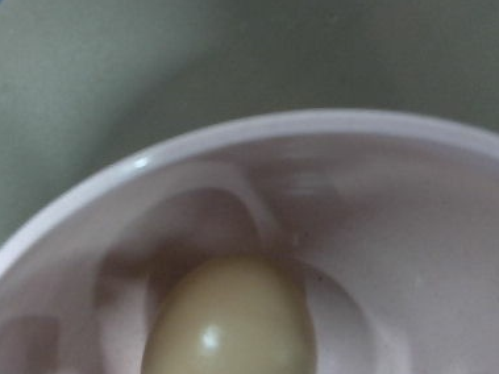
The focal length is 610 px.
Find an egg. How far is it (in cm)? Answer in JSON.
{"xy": [229, 354], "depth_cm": 13.8}
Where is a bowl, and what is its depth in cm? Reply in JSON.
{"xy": [454, 256], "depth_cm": 15.6}
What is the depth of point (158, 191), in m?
0.147
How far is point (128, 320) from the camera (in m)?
0.162
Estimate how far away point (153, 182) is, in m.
0.145
